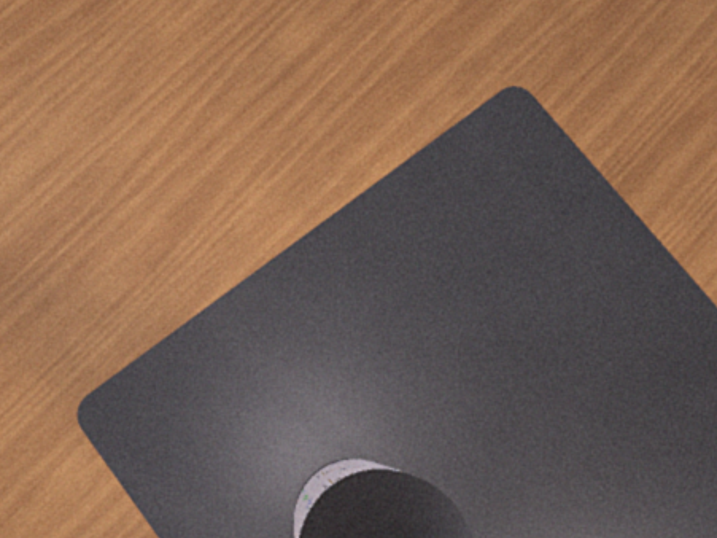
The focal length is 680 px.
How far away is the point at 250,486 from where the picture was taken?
0.38 metres

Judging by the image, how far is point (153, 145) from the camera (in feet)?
1.39

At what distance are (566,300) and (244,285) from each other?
0.20 m

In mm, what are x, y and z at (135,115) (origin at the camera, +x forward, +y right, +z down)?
(426, -141, -97)

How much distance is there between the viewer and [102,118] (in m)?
0.42

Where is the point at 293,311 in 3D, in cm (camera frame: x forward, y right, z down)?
(40.6, -3.9, 2.5)

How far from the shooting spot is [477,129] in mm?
447

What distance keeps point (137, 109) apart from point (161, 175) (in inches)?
1.86

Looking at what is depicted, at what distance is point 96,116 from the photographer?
0.42 metres

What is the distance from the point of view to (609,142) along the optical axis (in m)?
0.46

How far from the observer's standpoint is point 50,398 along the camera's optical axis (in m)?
0.38

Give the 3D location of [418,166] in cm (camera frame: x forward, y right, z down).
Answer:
(43.7, 3.8, -6.4)

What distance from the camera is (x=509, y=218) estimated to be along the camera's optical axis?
43.5 centimetres

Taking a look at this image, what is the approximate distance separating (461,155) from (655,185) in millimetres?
125

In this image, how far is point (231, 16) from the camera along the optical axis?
17.66 inches
